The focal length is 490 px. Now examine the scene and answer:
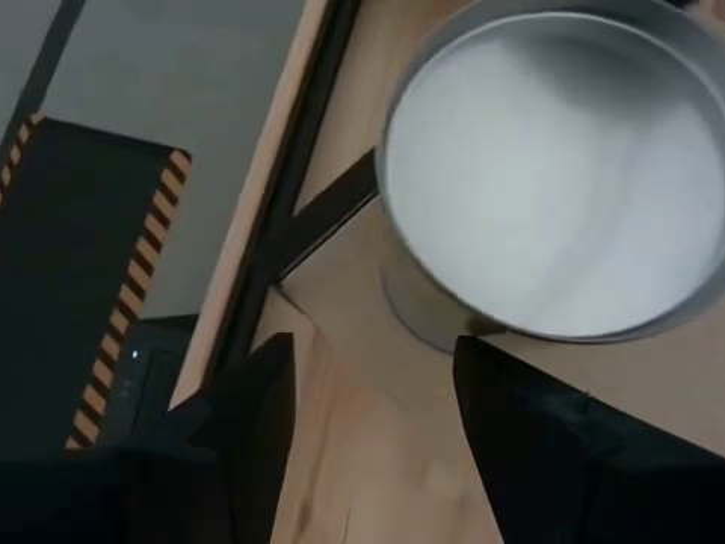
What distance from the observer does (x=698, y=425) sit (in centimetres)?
16.8

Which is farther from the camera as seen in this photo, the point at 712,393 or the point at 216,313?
the point at 216,313

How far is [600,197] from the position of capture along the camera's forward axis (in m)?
0.084

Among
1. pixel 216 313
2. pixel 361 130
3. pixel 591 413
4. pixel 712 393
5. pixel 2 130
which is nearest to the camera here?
pixel 591 413

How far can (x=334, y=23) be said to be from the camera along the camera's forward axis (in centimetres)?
35.8

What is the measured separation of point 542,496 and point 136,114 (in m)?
1.463

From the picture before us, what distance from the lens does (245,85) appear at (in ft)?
4.275

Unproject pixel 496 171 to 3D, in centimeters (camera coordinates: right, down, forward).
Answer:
(2.3, -1.7, 8.5)

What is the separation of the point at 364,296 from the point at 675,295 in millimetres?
111

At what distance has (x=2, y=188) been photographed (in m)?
1.261

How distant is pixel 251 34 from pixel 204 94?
216mm

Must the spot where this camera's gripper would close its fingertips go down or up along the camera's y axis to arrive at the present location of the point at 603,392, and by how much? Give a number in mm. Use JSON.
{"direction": "down", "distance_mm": 21}

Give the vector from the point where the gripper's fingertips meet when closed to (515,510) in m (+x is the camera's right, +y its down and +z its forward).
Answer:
(0.020, 0.019, -0.030)

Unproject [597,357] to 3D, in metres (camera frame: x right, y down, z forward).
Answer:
(0.082, 0.030, 0.174)

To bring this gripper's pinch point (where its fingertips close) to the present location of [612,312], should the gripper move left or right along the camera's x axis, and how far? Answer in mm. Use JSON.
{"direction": "right", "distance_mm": 35}

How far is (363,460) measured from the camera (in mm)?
305

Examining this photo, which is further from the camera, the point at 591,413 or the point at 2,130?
the point at 2,130

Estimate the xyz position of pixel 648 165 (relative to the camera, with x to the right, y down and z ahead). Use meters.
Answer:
(0.048, -0.018, 0.085)

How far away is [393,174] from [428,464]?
259 millimetres

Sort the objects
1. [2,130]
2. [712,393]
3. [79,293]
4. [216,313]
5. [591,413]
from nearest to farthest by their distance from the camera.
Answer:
[591,413]
[712,393]
[216,313]
[79,293]
[2,130]

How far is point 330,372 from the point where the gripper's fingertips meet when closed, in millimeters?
213

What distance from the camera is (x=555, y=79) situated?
90mm

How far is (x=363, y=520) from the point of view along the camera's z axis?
0.298 metres

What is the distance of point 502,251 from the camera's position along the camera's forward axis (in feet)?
0.268

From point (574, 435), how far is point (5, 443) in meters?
1.435

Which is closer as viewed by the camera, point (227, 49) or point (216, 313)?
point (216, 313)

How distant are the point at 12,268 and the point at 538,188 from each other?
1.466 m
